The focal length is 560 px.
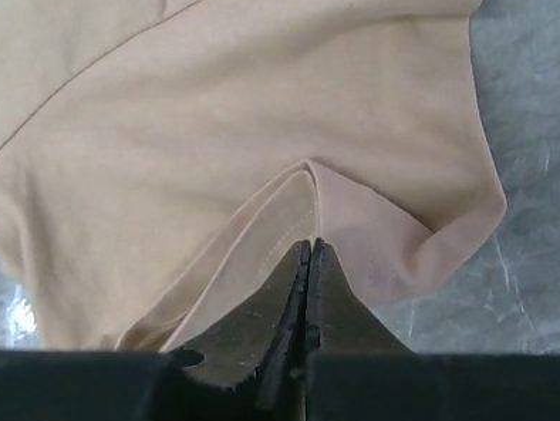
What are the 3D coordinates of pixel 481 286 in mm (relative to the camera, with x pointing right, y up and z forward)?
(74, -28, 202)

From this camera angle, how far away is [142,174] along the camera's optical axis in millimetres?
208

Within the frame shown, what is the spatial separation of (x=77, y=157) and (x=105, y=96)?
2.5 centimetres

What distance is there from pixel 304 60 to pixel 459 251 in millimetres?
83

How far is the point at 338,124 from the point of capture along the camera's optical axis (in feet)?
0.635

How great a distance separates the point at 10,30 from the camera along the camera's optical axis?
0.202m

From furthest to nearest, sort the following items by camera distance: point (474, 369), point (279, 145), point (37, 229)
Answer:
point (37, 229), point (279, 145), point (474, 369)

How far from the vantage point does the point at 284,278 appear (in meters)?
0.118

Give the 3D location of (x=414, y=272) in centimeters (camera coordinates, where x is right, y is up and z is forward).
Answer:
(4.1, -1.9, 16.9)

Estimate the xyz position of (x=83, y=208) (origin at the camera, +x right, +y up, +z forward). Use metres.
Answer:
(-0.072, 0.001, 0.213)

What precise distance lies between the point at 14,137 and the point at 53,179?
0.020 meters

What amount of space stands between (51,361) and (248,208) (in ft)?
0.526

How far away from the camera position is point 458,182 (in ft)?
0.574

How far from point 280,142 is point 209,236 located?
0.043m

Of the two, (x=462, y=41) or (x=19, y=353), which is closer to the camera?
(x=19, y=353)

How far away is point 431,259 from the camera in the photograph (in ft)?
0.556

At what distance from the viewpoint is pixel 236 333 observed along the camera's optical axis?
0.293 feet

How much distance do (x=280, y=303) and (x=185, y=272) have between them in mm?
98

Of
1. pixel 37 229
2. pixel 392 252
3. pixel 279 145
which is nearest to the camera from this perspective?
pixel 392 252

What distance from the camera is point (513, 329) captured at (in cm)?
20.4

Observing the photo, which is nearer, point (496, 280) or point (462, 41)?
point (462, 41)

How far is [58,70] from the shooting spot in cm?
20.3

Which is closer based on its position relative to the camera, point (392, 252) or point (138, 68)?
point (392, 252)
